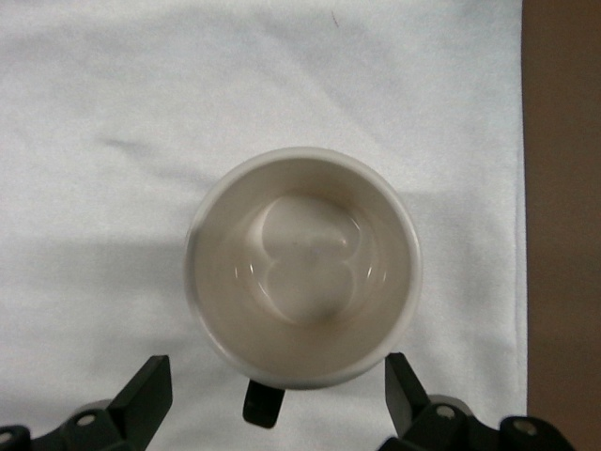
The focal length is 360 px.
- So how far away from us is the point at (306,380) in this picture?
- 16cm
- Calculate the distance from the point at (267,189) to the dark handle seen at (263,403).
- 11cm
- the depth at the point at (192,352)?
- 23cm
- please estimate depth for the point at (218,90)
- 24cm
- Which of these two is further from the camera: the point at (362,409), the dark handle seen at (263,403)?
- The point at (362,409)
- Guess how far the point at (297,170) is from the lens.
- 20cm
- Now find how far the point at (218,90) is from the point at (274,344).
- 16cm
- Depth reading at the point at (267,189)?
- 21cm
